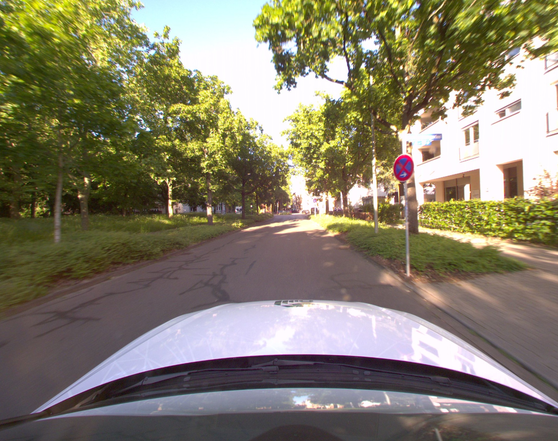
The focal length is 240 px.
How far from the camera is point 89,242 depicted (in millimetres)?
6840

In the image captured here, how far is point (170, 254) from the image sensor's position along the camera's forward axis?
9.32m

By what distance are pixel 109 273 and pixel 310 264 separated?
5.31m

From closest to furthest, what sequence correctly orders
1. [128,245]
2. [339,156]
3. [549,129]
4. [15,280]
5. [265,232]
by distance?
[15,280], [128,245], [549,129], [339,156], [265,232]

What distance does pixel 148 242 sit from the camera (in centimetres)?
869

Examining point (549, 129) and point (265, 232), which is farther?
point (265, 232)

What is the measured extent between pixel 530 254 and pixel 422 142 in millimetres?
4572

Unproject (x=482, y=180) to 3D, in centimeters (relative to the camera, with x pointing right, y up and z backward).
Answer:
(1277, 246, -1419)

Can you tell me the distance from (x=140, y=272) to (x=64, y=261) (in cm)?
166

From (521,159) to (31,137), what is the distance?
65.5ft

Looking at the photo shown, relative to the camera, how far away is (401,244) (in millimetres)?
6846

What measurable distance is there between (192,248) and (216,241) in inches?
102

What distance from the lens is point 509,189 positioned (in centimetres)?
1490

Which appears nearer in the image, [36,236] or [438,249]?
[438,249]

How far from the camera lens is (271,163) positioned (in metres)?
24.1

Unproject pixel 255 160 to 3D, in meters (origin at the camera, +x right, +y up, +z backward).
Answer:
(-2.27, 5.96, -23.65)

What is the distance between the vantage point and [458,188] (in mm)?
19892

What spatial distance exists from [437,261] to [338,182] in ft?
41.9

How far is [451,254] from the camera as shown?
5390 millimetres

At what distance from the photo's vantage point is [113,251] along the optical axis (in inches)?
279

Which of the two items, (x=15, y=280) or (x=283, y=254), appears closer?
(x=15, y=280)

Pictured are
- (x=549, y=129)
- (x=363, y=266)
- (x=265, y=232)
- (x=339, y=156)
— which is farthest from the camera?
(x=265, y=232)

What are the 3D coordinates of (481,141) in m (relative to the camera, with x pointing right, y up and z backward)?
(12.70, 4.87, -14.06)
